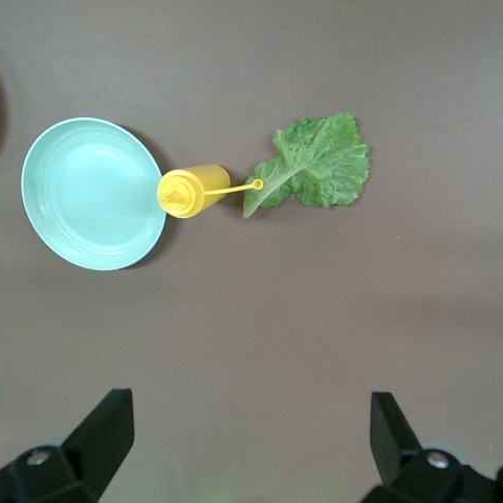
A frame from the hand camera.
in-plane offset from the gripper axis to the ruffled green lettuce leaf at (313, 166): 2.1 inches to the right; 5.0 inches up
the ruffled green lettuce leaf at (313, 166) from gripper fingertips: 14.6 inches
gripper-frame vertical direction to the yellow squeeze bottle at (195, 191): up
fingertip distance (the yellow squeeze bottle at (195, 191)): 10.3 inches
